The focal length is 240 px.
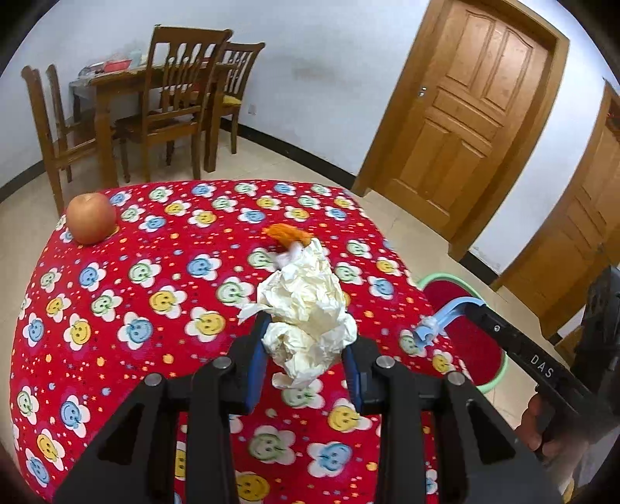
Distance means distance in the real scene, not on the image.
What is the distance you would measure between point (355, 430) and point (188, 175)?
1612 mm

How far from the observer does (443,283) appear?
0.42 m

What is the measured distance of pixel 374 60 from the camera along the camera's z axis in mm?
1126

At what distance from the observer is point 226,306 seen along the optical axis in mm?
227

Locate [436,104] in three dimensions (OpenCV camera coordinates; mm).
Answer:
(912, -1075, 1245)

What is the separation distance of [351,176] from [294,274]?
1719 mm

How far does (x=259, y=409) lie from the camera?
0.16 meters

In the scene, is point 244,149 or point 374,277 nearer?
point 374,277

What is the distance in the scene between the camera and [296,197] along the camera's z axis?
40.6 cm

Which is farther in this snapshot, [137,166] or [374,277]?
[137,166]

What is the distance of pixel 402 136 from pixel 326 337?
1843 mm

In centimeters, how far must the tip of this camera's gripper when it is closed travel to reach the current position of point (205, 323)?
12.7

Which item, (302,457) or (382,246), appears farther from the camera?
(382,246)

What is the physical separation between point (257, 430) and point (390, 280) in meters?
0.25

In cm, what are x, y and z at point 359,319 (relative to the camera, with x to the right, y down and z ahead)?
(5.8, 7.1, 25.9)

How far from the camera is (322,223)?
0.37 m

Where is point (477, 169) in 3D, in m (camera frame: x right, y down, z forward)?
(1.217, -0.624, 1.304)

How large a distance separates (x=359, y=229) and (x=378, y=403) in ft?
1.12

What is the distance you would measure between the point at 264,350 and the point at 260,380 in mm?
16

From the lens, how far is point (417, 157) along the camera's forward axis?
60.72 inches

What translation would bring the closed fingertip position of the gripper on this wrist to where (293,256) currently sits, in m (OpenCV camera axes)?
(-0.015, -0.035, 0.133)

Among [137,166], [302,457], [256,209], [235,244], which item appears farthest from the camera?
[137,166]

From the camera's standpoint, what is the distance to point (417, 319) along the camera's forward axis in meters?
0.28

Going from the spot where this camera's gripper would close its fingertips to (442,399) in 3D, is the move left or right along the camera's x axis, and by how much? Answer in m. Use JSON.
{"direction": "right", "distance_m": 0.045}

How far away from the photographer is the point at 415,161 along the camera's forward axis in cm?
156.1

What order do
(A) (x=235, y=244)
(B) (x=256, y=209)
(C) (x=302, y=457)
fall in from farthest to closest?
1. (B) (x=256, y=209)
2. (A) (x=235, y=244)
3. (C) (x=302, y=457)

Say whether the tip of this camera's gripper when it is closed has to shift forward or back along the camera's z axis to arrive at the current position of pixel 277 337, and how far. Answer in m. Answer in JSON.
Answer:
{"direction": "back", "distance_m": 0.036}
